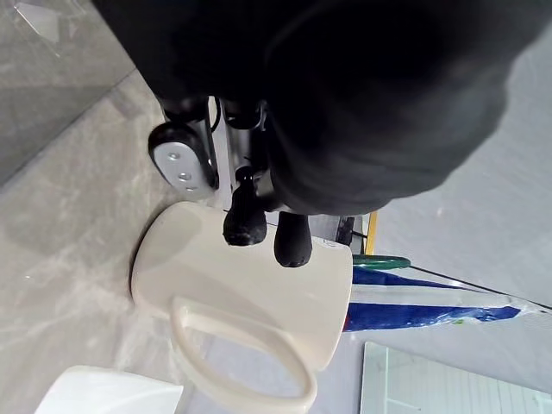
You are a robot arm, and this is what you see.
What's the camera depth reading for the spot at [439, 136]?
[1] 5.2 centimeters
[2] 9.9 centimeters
[1] 5.2 centimeters
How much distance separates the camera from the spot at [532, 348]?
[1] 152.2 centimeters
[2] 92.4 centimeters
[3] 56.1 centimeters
[3] 56.1 centimeters
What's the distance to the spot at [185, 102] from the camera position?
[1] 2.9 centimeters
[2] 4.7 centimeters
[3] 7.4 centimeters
[3] 7.4 centimeters
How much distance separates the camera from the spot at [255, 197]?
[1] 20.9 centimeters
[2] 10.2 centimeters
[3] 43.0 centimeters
[2] 10.2 centimeters
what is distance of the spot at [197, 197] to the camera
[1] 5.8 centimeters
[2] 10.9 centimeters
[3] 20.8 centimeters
[2] 10.9 centimeters
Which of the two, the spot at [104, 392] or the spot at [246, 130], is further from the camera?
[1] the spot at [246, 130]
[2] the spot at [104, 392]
[2] the spot at [104, 392]
